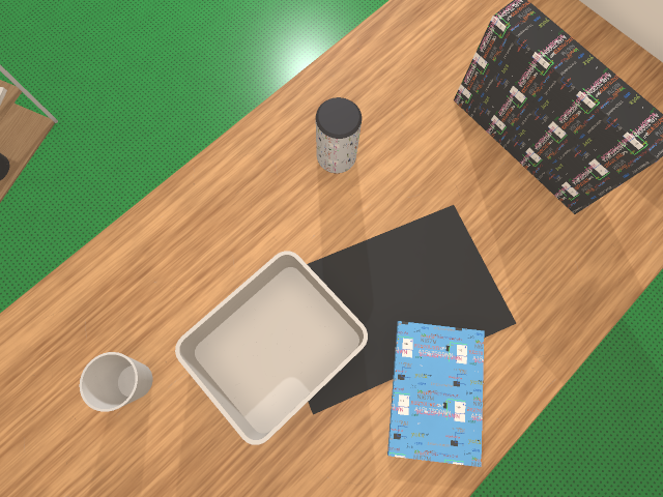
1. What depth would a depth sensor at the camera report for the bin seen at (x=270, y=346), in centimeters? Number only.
67.4
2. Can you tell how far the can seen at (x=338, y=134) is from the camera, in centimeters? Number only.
64.0
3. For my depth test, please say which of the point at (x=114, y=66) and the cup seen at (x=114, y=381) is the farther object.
point at (x=114, y=66)
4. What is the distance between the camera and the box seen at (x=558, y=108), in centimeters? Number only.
62.6
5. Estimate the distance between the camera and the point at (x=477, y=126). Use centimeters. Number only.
78.5
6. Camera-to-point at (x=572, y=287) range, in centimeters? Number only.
71.1
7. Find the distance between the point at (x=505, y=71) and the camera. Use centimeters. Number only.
66.0
